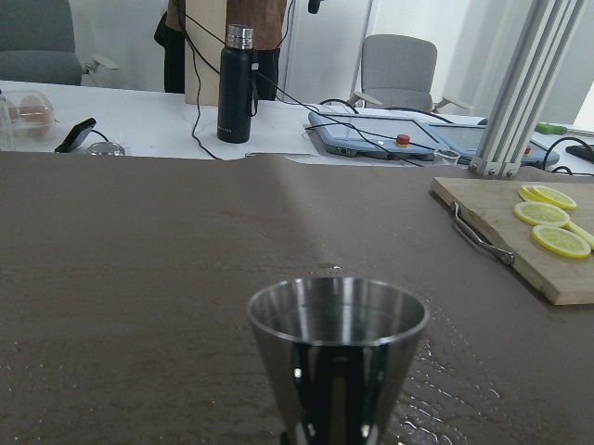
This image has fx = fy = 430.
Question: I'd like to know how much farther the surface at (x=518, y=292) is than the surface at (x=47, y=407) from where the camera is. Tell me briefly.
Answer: 16.2 cm more distance.

